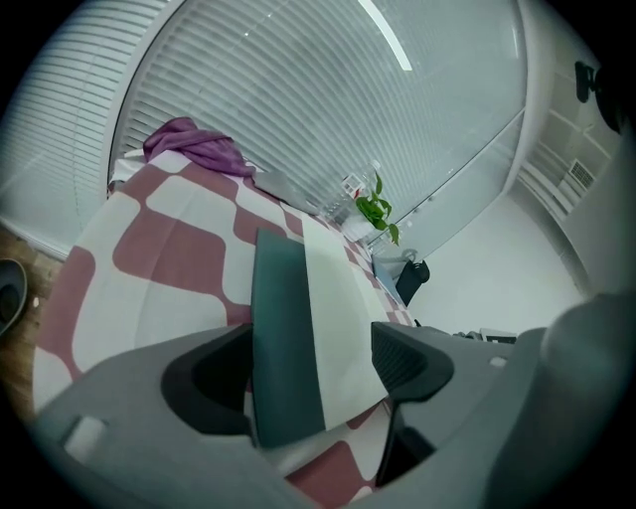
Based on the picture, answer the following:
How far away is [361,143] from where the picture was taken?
39.6 centimetres

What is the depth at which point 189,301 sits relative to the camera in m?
0.08

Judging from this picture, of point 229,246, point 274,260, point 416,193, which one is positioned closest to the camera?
point 229,246

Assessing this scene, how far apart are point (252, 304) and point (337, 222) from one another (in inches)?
19.48

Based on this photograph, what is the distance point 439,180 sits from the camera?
61.1cm

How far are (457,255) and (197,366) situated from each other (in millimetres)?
2124

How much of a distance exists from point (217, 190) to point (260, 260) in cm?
12.3

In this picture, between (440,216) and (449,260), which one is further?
(449,260)

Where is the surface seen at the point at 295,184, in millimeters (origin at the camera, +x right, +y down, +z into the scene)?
(-68, -221, 447)

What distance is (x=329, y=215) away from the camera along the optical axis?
45.2cm

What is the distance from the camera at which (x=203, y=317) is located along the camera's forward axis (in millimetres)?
83

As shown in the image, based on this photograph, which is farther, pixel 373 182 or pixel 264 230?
pixel 373 182

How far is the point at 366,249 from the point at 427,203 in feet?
1.61

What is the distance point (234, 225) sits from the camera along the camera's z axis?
161 mm

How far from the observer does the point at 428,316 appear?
4.785 ft

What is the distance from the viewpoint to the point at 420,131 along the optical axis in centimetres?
38.8

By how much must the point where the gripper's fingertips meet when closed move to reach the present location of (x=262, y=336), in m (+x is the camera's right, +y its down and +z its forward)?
(-0.053, 0.015, 0.002)

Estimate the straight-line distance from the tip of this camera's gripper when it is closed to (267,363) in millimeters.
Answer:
52

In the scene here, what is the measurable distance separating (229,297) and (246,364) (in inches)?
2.21

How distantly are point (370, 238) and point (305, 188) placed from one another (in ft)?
1.36

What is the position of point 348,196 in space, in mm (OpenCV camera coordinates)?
(88, -163, 403)

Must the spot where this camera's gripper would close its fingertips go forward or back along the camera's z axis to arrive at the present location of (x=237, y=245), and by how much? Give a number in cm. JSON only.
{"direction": "forward", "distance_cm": 3.7}

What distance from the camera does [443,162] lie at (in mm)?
521

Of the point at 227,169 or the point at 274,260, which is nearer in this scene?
the point at 274,260

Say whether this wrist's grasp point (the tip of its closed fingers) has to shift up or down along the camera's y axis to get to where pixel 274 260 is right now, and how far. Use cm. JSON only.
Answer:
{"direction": "up", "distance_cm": 4.5}

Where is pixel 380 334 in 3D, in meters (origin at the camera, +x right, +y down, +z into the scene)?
(0.035, 0.045, 0.075)

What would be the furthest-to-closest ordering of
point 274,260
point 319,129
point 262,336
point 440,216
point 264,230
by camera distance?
point 440,216
point 319,129
point 264,230
point 274,260
point 262,336
